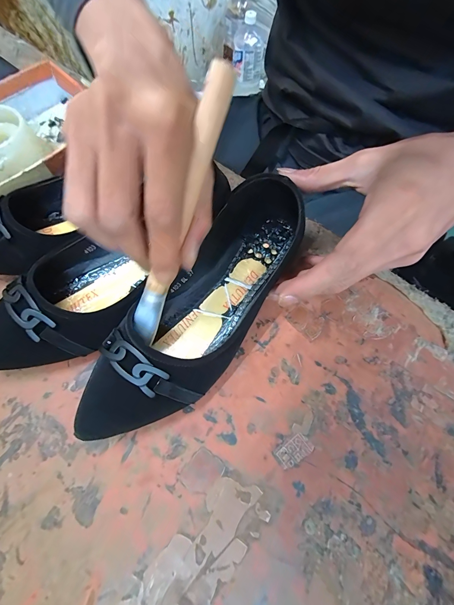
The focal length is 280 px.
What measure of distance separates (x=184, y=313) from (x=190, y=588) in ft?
0.602

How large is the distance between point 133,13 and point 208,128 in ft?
0.367

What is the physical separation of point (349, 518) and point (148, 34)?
34.3cm

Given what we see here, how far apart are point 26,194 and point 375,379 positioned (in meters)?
0.346

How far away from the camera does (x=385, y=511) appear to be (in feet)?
0.617

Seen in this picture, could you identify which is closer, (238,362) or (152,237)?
(152,237)

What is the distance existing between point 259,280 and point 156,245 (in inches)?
4.44

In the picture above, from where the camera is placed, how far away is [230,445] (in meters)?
0.205

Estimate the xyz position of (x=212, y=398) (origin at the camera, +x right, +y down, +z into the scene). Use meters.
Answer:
(-0.011, 0.075, 0.217)

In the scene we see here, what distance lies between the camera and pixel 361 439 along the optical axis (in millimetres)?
205

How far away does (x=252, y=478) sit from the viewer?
7.77 inches

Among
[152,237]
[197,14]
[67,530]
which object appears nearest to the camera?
[152,237]

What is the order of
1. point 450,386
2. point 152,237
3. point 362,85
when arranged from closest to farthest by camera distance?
point 152,237 < point 450,386 < point 362,85

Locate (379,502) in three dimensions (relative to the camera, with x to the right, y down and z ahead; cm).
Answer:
(10.5, 13.8, 19.0)

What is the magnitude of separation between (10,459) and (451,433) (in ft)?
1.074

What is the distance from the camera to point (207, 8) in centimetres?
88.9

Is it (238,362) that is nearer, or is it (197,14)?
(238,362)

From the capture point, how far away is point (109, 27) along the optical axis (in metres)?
0.175

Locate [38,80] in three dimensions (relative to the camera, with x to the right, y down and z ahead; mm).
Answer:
(-218, -256, 318)

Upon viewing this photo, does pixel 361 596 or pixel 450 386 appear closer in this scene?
pixel 361 596

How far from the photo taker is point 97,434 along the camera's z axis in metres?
0.187

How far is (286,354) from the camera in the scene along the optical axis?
23.0cm

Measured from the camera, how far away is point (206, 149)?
149 mm
